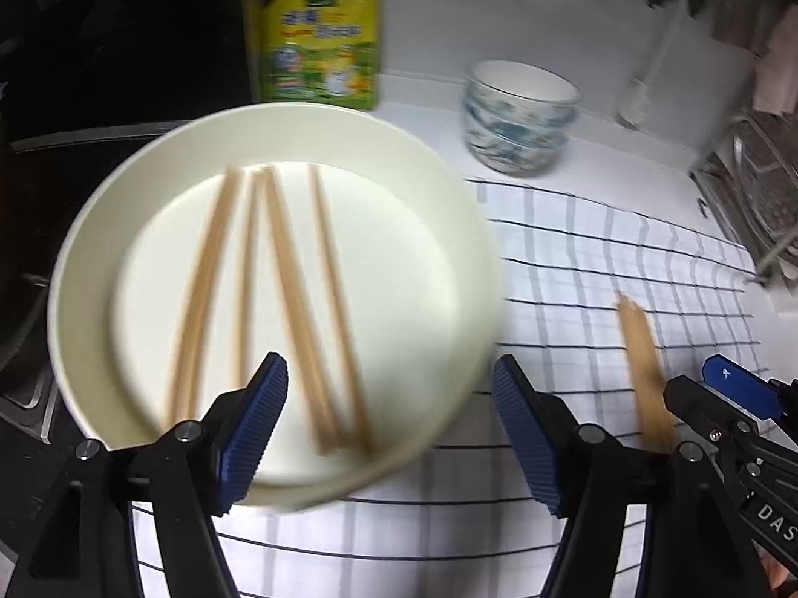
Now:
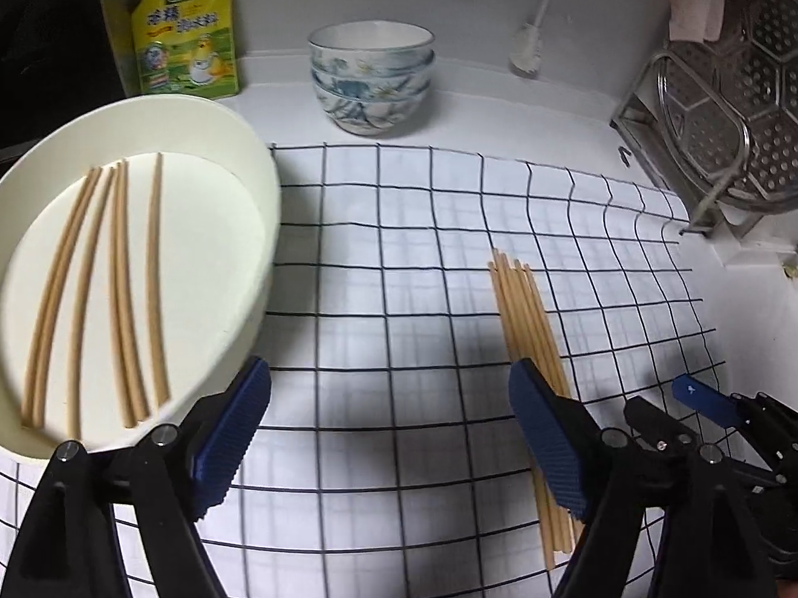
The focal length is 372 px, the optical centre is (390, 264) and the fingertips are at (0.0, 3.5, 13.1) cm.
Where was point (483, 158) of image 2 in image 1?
[609, 208]
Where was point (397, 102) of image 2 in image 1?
[545, 149]
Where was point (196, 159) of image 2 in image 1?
[356, 177]
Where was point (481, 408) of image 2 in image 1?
[614, 426]
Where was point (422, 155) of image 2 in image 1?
[563, 200]
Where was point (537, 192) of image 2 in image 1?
[647, 242]
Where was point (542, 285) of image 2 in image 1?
[652, 324]
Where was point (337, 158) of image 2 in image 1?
[494, 195]
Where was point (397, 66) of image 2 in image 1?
[553, 117]
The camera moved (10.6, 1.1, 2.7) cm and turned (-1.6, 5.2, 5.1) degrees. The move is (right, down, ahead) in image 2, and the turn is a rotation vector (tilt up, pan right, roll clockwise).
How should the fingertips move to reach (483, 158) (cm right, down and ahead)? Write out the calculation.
Same point in image 1: (609, 208)
Lens distortion: too large to triangulate
Estimated depth ≈ 32.0 cm
Right of the camera ≈ 8.4 cm
Down from the camera ≈ -9.7 cm
From the fingertips = (right, down, depth) - fingertips = (8.4, -9.7, 32.0) - (0.0, 3.5, 13.1) = (8.4, -13.2, 18.9) cm
Would closing now pinch that exact spot? no
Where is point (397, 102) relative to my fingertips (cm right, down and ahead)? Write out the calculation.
Same point in image 1: (545, 149)
Lens distortion: too large to triangulate
Estimated depth ≈ 31.2 cm
Right of the camera ≈ 0.6 cm
Down from the camera ≈ -14.6 cm
From the fingertips = (right, down, depth) - fingertips = (0.6, -14.6, 31.2) - (0.0, 3.5, 13.1) = (0.6, -18.1, 18.1) cm
Would closing now pinch that exact spot? no
